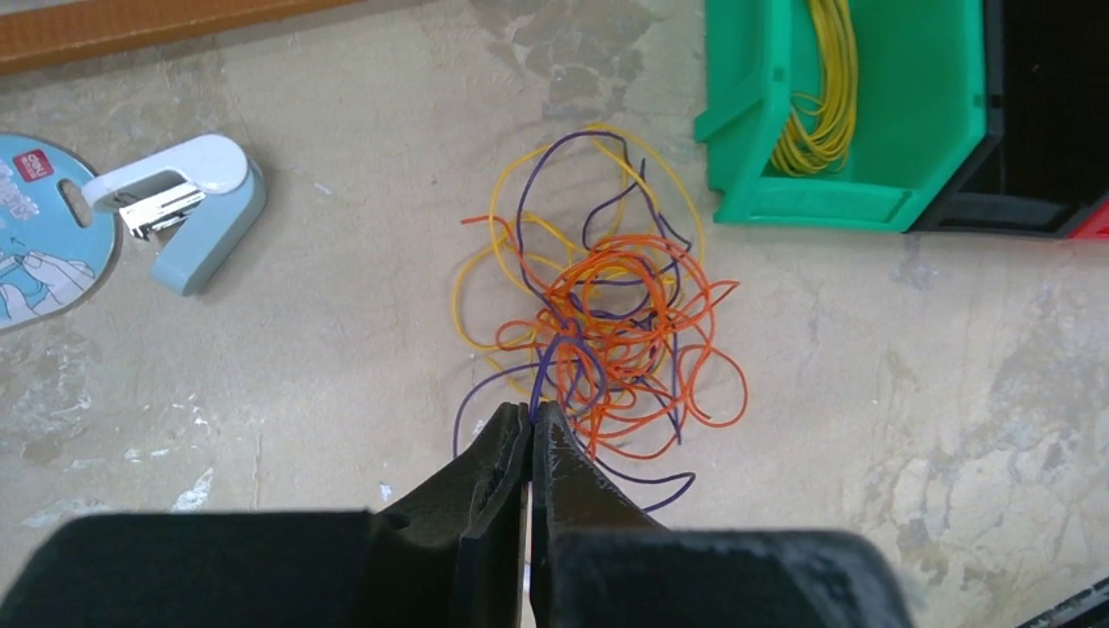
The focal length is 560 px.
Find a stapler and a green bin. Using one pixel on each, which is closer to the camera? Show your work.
Stapler: pixel (194, 189), depth ~ 24.0 cm
Green bin: pixel (922, 46), depth ~ 29.9 cm
Compare the depths: 24.0 < 29.9
Closer: stapler
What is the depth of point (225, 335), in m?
0.26
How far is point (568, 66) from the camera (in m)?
0.31
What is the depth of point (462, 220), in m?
0.29
